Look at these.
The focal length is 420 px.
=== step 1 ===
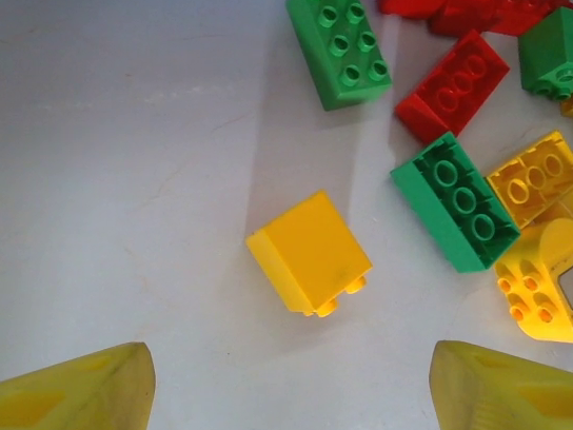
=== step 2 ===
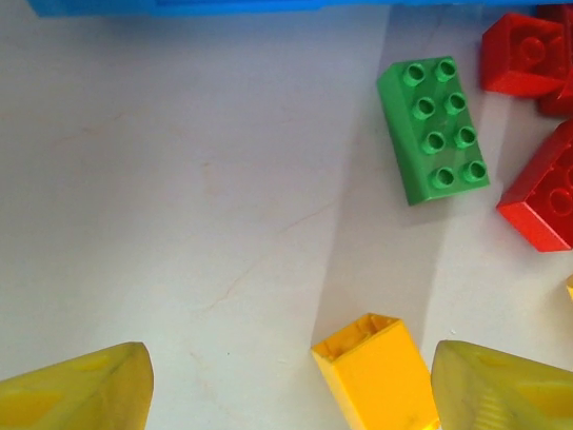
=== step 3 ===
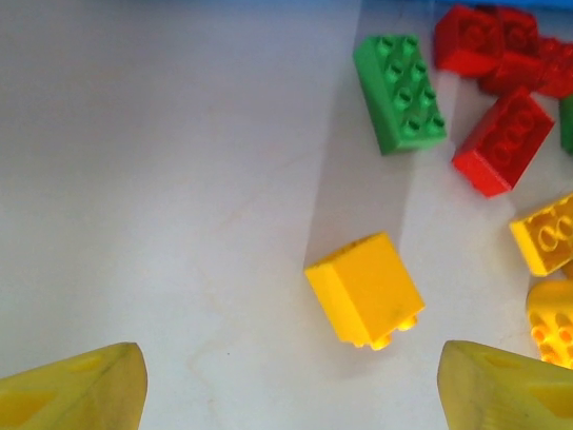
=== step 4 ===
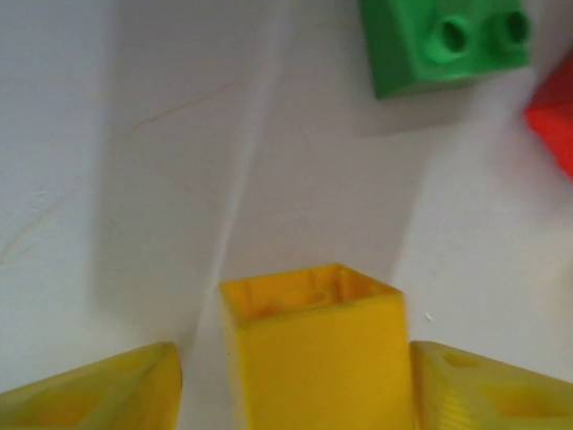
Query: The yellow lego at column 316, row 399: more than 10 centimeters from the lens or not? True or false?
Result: False
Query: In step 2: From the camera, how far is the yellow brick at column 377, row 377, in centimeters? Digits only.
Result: 14.8
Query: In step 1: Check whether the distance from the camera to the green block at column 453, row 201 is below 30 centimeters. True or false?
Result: True
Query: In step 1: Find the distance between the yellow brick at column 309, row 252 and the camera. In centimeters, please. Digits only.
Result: 16.0
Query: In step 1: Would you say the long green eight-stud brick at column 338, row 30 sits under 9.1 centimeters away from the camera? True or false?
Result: False
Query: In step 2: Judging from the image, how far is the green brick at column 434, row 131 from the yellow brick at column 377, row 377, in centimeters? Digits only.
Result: 10.6
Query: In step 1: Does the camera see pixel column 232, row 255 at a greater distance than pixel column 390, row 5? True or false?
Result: False
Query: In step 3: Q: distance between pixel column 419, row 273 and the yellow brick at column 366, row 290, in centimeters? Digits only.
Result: 6.0
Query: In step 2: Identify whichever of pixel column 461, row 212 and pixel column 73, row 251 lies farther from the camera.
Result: pixel column 461, row 212
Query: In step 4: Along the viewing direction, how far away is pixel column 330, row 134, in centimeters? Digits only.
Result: 10.4
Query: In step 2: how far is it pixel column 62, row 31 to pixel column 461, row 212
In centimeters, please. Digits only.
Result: 20.1
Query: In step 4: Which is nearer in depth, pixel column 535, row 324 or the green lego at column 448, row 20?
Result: green lego at column 448, row 20
